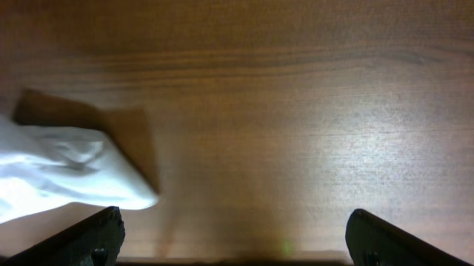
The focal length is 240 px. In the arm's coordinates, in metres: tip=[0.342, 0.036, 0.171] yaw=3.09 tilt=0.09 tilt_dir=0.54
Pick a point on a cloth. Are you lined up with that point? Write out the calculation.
Cloth: pixel (64, 166)
Spot straight below the gripper: (249, 86)
Offset right in the image ≈ -0.225 m
Offset up in the image ≈ -0.102 m
Image right, in the arm's axes = (cos(yaw), sin(yaw)) = (cos(3.09), sin(3.09)) = (-0.999, 0.052)
Image up, in the arm's axes = (-sin(yaw), cos(yaw)) = (-0.052, -0.999)
Move = offset right × image right + offset up × image up = -0.225 × (-0.999, 0.052) + (-0.102) × (-0.052, -0.999) = (0.230, 0.090) m
Goal = tip + move = (0.342, 0.036) + (0.230, 0.090) = (0.572, 0.126) m
Distance to move = √(0.230² + 0.090²) = 0.247 m
Lined up (within 0.02 m)? 0.247 ≥ 0.02, so no
